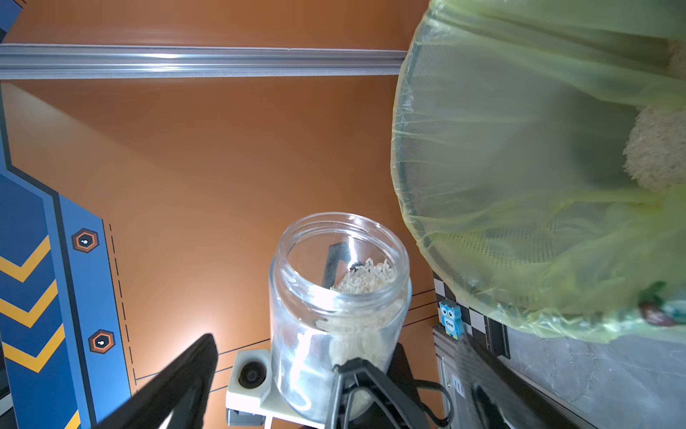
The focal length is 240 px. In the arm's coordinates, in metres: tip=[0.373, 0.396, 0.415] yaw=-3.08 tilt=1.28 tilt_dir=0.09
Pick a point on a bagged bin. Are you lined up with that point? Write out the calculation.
Bagged bin: pixel (541, 234)
Going straight down, the gripper lands at: (615, 265)
Offset right in the picture ≈ -0.080 m
Offset up in the picture ≈ -0.045 m (measured parallel to the ground, though from here the point appears above the landing spot)
Picture right, in the arm's axes = (cos(yaw), sin(yaw)) = (cos(-3.08), sin(-3.08)) = (-0.998, -0.062)
Picture up, in the arm's axes = (-sin(yaw), cos(yaw)) = (0.062, -0.998)
Move = offset right · picture right + offset up · picture up = -0.080 · (-0.998, -0.062) + (-0.045) · (0.062, -0.998) = (0.077, 0.050) m
New position = tip + move = (0.373, 0.396) + (0.077, 0.050) = (0.450, 0.446) m
Distance to move = √(0.077² + 0.050²) = 0.092 m
Lined up (within 0.02 m)? 0.092 ≥ 0.02, so no
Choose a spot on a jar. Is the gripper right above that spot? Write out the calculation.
Jar: pixel (329, 326)
Going straight down, the gripper lands at: (615, 265)
Offset right in the picture ≈ -0.024 m
Offset up in the picture ≈ -0.021 m
Picture right, in the arm's axes = (cos(yaw), sin(yaw)) = (cos(-3.08), sin(-3.08)) = (-0.998, -0.062)
Picture up, in the arm's axes = (-sin(yaw), cos(yaw)) = (0.062, -0.998)
Move = offset right · picture right + offset up · picture up = -0.024 · (-0.998, -0.062) + (-0.021) · (0.062, -0.998) = (0.023, 0.022) m
New position = tip + move = (0.373, 0.396) + (0.023, 0.022) = (0.396, 0.418) m
Distance to move = √(0.023² + 0.022²) = 0.032 m
Lined up (within 0.02 m)? 0.032 ≥ 0.02, so no
